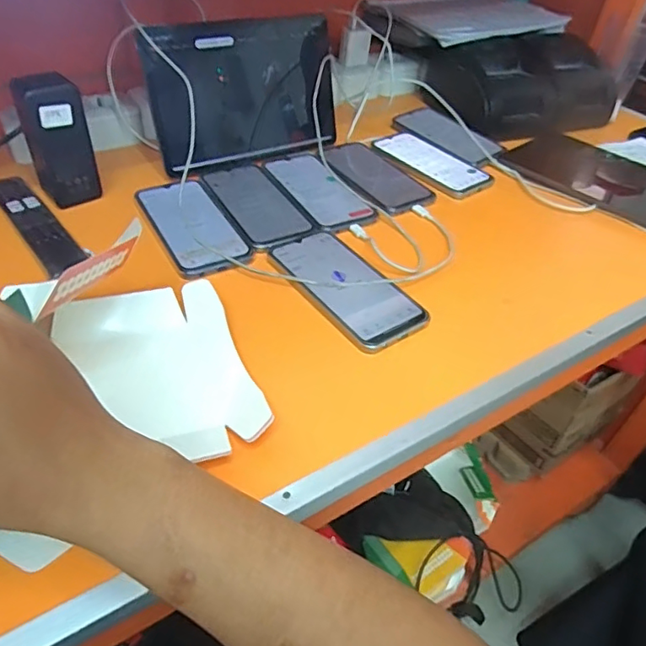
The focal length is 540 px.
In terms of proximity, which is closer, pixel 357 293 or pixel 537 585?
pixel 357 293

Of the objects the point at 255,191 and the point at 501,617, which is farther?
the point at 501,617

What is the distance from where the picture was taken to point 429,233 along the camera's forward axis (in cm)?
61.5

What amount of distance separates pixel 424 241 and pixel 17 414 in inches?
18.69

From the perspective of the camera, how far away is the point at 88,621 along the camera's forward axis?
303 mm

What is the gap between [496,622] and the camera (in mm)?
1105

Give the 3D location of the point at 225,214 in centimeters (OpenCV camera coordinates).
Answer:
(-10.8, -12.0, 59.7)

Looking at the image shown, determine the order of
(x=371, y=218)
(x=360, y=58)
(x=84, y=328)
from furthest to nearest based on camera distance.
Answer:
(x=360, y=58)
(x=371, y=218)
(x=84, y=328)

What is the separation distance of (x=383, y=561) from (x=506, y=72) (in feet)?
2.61

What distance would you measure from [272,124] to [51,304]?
1.590 ft

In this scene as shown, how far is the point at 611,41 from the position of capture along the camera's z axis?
88.6 centimetres

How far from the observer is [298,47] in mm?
713

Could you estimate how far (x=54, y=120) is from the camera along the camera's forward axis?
0.55 m

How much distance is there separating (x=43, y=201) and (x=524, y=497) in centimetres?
99.7

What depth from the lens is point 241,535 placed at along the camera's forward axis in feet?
0.80

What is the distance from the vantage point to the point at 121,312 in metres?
0.44

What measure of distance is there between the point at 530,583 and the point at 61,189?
3.801 feet

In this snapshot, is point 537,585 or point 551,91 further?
point 537,585

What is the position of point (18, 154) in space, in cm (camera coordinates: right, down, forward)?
(-38.9, -21.5, 68.9)

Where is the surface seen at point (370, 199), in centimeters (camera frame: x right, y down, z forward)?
(5.8, -15.1, 65.9)

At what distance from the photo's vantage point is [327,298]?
1.667ft

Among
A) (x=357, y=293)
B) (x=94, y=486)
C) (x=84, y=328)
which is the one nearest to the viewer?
(x=94, y=486)
